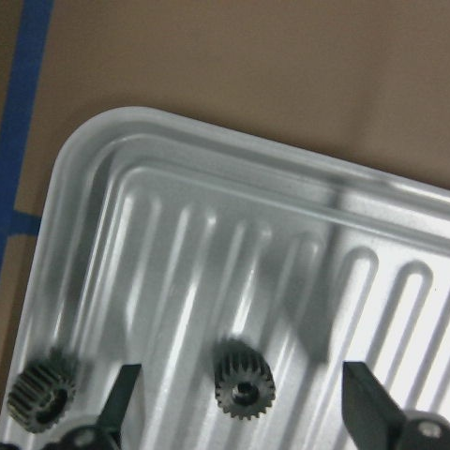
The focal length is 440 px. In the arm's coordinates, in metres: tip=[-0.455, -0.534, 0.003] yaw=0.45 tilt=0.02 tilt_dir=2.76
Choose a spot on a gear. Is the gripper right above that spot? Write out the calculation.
Gear: pixel (246, 389)
Spot straight below the gripper: (241, 381)
Error right in the picture ≈ 0.002 m
Error up in the picture ≈ -0.001 m
Picture right, in the arm's axes = (cos(yaw), sin(yaw)) = (cos(0.45), sin(0.45)) = (0.900, 0.435)
Picture up, in the arm's axes = (-sin(yaw), cos(yaw)) = (-0.435, 0.900)
Move = error right × picture right + error up × picture up = 0.002 × (0.900, 0.435) + (-0.001) × (-0.435, 0.900) = (0.002, 0.000) m
Goal = tip + move = (-0.455, -0.534) + (0.002, 0.000) = (-0.453, -0.534) m
Length of the move = √(0.002² + 0.000²) = 0.002 m
Lined up (within 0.02 m)? 0.002 < 0.02, so yes
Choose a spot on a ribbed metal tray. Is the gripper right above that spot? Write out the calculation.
Ribbed metal tray: pixel (193, 234)
Spot straight below the gripper: (241, 381)
Error right in the picture ≈ -0.016 m
Error up in the picture ≈ 0.054 m
Picture right, in the arm's axes = (cos(yaw), sin(yaw)) = (cos(0.45), sin(0.45)) = (0.900, 0.435)
Picture up, in the arm's axes = (-sin(yaw), cos(yaw)) = (-0.435, 0.900)
Move = error right × picture right + error up × picture up = -0.016 × (0.900, 0.435) + 0.054 × (-0.435, 0.900) = (-0.038, 0.042) m
Goal = tip + move = (-0.455, -0.534) + (-0.038, 0.042) = (-0.493, -0.492) m
Length of the move = √((-0.038)² + 0.042²) = 0.057 m
Lined up (within 0.02 m)? 0.057 ≥ 0.02, so no
